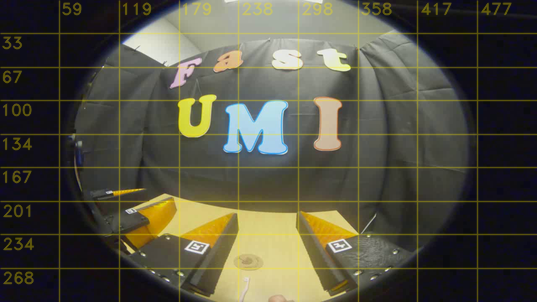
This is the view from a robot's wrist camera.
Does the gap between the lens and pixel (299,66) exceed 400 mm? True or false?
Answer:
True
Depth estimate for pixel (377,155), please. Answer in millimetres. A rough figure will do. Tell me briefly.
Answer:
Depth: 574 mm.
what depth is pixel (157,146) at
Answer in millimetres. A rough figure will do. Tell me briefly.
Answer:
780 mm from the camera.
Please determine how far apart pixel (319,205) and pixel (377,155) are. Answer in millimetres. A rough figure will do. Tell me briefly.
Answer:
Around 463 mm, point to point.
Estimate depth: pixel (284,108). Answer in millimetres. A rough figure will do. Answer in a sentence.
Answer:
That's 666 mm.
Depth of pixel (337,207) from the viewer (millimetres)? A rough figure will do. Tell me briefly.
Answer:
Maybe 653 mm.
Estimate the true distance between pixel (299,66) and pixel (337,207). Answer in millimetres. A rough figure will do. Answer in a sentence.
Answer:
I'd say 1003 mm.
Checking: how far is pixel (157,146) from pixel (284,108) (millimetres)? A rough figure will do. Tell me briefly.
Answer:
Approximately 967 mm.
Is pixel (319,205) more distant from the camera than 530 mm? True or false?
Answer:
True
